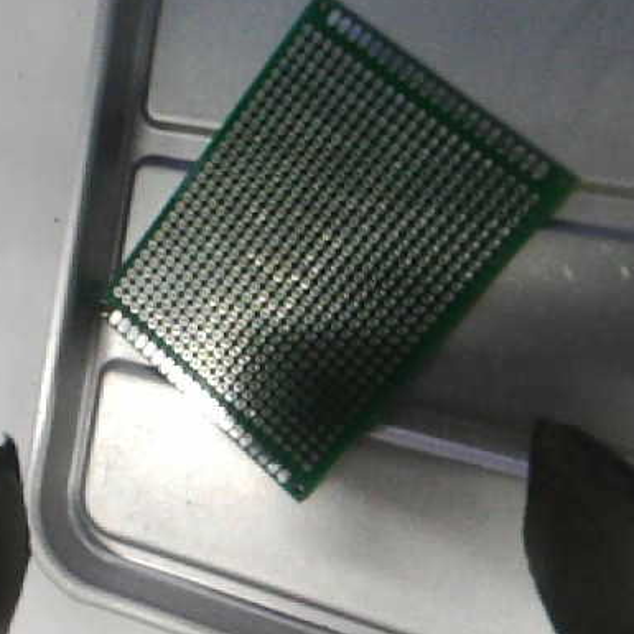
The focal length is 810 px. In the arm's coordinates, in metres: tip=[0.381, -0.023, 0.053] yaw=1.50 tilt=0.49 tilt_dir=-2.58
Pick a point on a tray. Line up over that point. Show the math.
Tray: pixel (618, 28)
Where the gripper would land: (346, 444)
Offset right in the image ≈ 0.050 m
Offset up in the image ≈ 0.074 m
Image right, in the arm's axes = (cos(yaw), sin(yaw)) = (cos(1.50), sin(1.50)) = (0.071, 0.997)
Image up, in the arm's axes = (-sin(yaw), cos(yaw)) = (-0.997, 0.071)
Move = offset right * image right + offset up * image up = 0.050 * (0.071, 0.997) + 0.074 * (-0.997, 0.071) = (-0.070, 0.055) m
New position = tip + move = (0.381, -0.023) + (-0.070, 0.055) = (0.311, 0.032) m
Distance to move = sqrt((-0.070)^2 + 0.055^2) = 0.089 m
Lined up before moving (within 0.02 m)? 0.089 >= 0.02, so no
